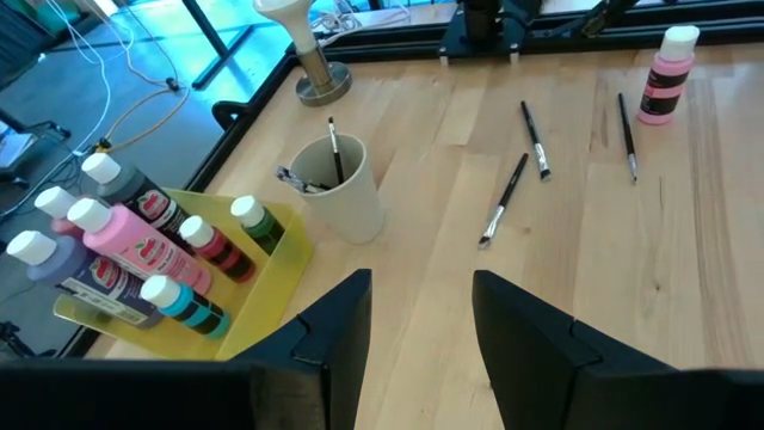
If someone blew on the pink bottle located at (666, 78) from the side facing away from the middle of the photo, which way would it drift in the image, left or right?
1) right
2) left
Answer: 2
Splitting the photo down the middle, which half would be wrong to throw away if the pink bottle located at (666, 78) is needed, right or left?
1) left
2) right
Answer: 2
